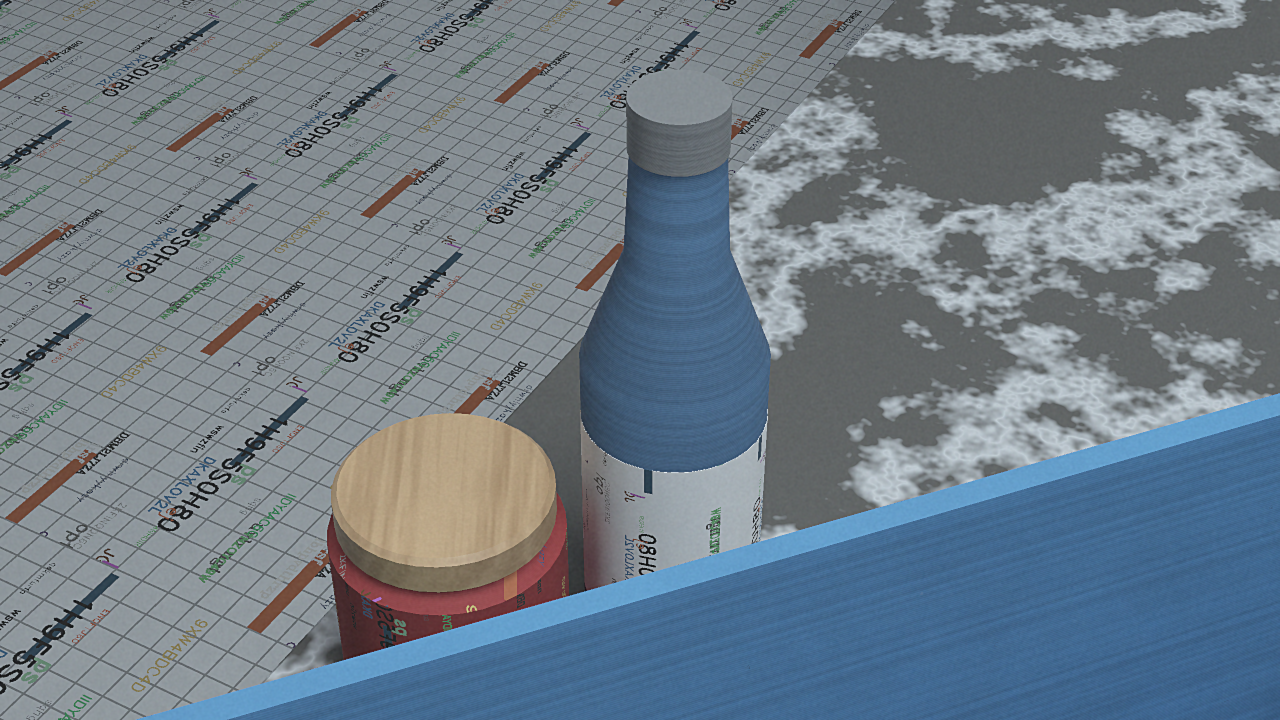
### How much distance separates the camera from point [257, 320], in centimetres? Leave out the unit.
217

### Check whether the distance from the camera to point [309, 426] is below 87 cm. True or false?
false

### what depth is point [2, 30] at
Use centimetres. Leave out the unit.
269

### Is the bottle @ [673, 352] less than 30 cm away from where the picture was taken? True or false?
false

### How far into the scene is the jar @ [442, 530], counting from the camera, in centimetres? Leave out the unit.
59

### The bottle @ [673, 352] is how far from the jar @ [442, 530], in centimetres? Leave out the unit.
10

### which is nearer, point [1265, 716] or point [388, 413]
point [1265, 716]

